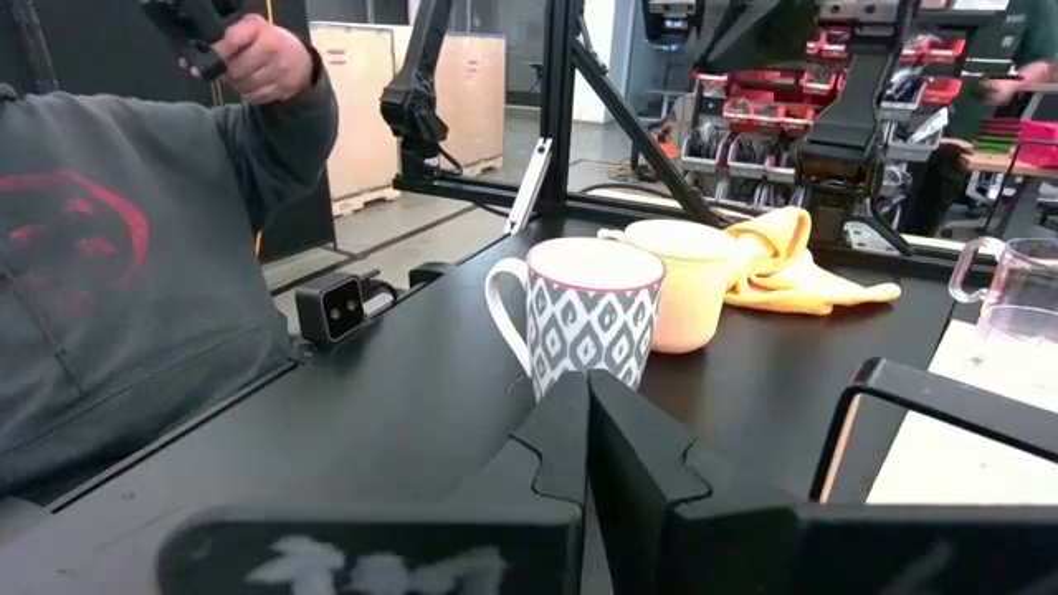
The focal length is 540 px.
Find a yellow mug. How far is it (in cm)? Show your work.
Pixel: (696, 248)
Edge pixels: (659, 221), (713, 335)
Size in pixels = √((713 - 659)² + (335 - 221)²) = 126 px
Real size ≈ 10.3 cm
Depth = focal length · real size / size in pixels = 540 · 10.3 / 126 = 44.1 cm
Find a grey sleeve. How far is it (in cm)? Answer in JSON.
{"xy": [276, 134], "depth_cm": 54.8}
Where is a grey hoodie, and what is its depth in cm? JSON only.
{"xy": [192, 162], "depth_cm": 52.5}
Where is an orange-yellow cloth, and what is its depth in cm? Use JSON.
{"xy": [781, 283], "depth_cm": 53.3}
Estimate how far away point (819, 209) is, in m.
0.653
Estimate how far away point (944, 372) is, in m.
0.348
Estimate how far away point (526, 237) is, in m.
0.687
